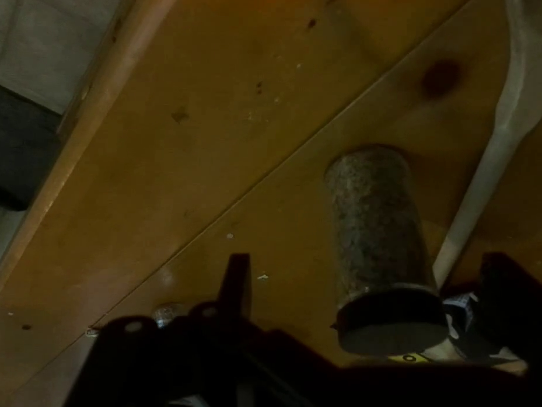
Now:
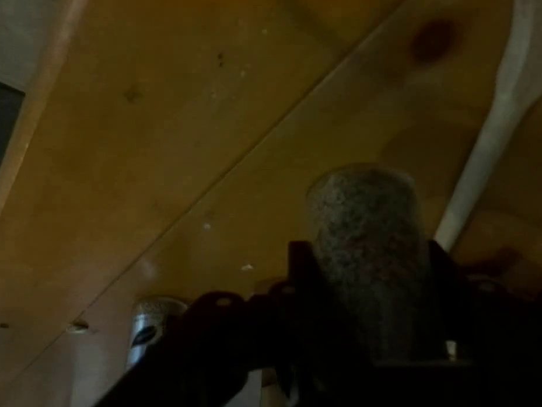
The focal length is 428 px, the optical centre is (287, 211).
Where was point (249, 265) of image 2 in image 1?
[265, 276]
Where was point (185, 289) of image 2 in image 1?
[202, 295]
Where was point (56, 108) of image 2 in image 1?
[110, 126]
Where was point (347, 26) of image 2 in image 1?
[369, 65]
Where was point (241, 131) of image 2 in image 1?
[269, 150]
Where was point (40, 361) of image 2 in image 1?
[54, 363]
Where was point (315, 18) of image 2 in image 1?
[343, 58]
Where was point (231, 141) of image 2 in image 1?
[259, 159]
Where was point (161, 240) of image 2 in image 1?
[185, 247]
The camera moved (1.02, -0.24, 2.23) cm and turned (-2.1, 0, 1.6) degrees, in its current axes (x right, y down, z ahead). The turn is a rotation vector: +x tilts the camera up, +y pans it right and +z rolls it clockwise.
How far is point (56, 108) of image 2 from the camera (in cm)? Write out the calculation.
Match in image 1: (110, 126)
Lens distortion: small
With the camera's turn undone = (110, 126) rotated by (2.1, 0, -1.6) degrees = (106, 115)
Parallax in x = 106 − 56 = 50 px
Pixels from centre = 106 − 287 = -181 px
Depth = (focal length × move right − pixels from centre × move ahead) / parallax = (428 × 1.02 − (-181) × 2.23) / 50 = (436.56 − (-403.63)) / 50 = 840.19 / 50 = 16.8 cm
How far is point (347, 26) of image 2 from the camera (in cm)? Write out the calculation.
Match in image 1: (369, 65)
Lens distortion: small
With the camera's turn undone = (369, 65) rotated by (2.1, 0, -1.6) degrees = (366, 45)
Parallax in x = 366 − 347 = 19 px
Pixels from centre = 366 − 287 = 79 px
Depth = (focal length × move right − pixels from centre × move ahead) / parallax = (428 × 1.02 − 79 × 2.23) / 19 = (436.56 − 176.17) / 19 = 260.39 / 19 = 13.7 cm
